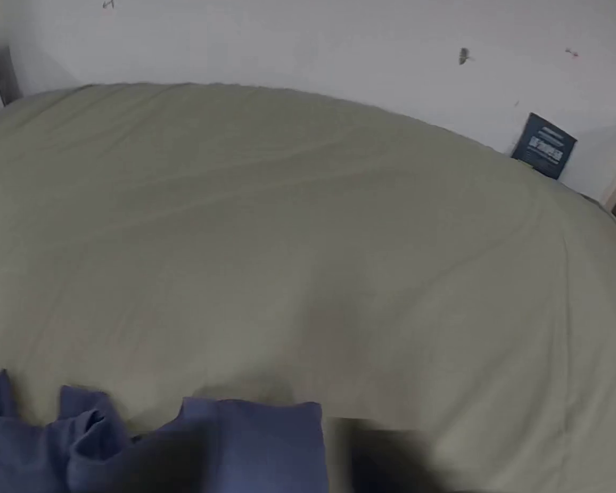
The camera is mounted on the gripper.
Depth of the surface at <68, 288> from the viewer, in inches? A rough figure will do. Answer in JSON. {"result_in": 8}
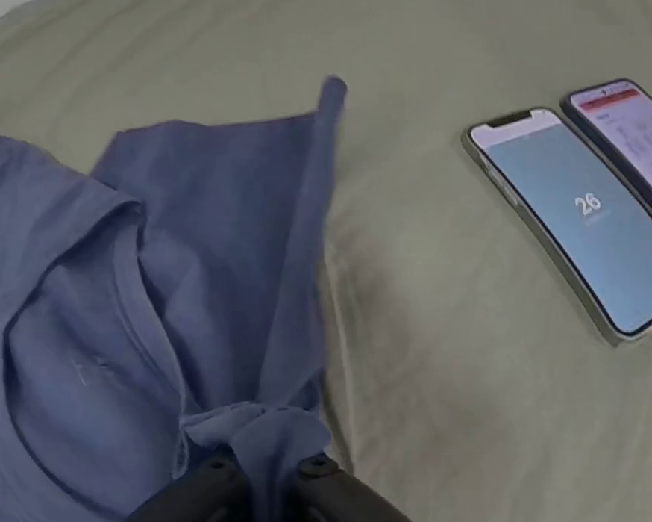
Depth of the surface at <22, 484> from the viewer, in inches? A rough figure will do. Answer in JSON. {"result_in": 5}
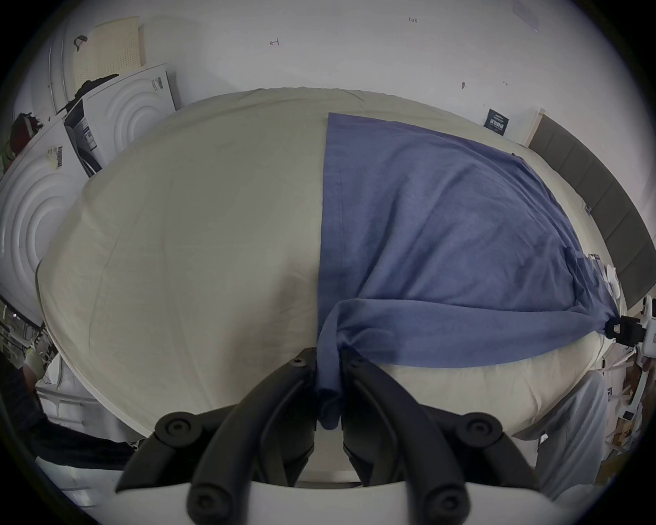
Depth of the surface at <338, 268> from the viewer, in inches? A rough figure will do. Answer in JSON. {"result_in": 6}
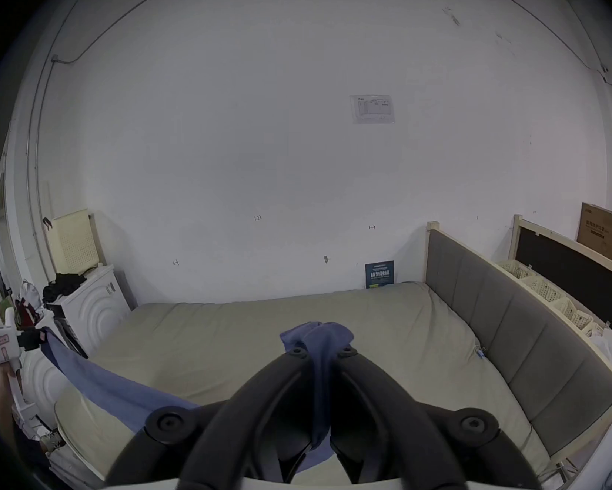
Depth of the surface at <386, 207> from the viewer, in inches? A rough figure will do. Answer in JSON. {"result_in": 42}
